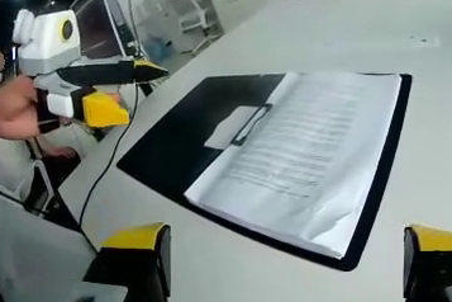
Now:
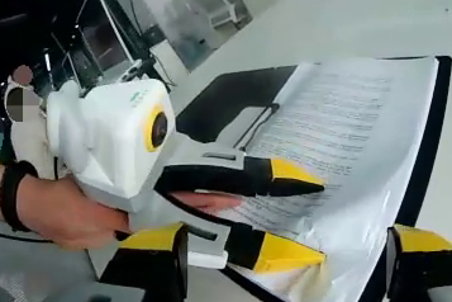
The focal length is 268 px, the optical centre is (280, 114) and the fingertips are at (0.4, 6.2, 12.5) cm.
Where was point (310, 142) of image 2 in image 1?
[300, 135]
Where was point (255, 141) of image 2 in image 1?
[254, 133]
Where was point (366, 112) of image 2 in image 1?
[343, 116]
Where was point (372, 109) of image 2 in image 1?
[348, 114]
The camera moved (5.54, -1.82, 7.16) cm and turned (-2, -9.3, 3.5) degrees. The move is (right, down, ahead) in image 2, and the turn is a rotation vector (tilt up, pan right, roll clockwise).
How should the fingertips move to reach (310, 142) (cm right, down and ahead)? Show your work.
Same point in image 1: (300, 135)
Lens distortion: small
Corrected for the turn = (300, 135) rotated by (2, 9.3, -3.5) degrees = (346, 123)
Parallax in x = 346 − 310 = 36 px
Pixels from centre = 346 − 280 = 66 px
Depth = (focal length × move right − pixels from centre × move ahead) / parallax = (268 × 5.54 − 66 × 7.16) / 36 = (1484.72 − 472.56) / 36 = 1012.16 / 36 = 28.1 cm
Right of the camera = (x − centre x) × depth / focal length = (310 − 280) × 28.1 / 268 = 3.1 cm
Down from the camera = (y − centre y) × depth / focal length = (142 − 114) × 28.1 / 268 = 2.9 cm
Offset = (right, down, depth) − fingertips = (3.1, 2.9, 28.1) − (0.4, 6.2, 12.5) = (2.7, -3.3, 15.6) cm
If I closed now, would that point be between the fingertips? no
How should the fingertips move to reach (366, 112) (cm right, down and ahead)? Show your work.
Same point in image 1: (343, 116)
Lens distortion: too large to triangulate
Depth by eye ≈ 27.1 cm
Right of the camera ≈ 9.0 cm
Down from the camera ≈ -0.3 cm
Offset = (right, down, depth) − fingertips = (9.0, -0.3, 27.1) − (0.4, 6.2, 12.5) = (8.6, -6.5, 14.6) cm
If I closed now, would that point be between the fingertips? no
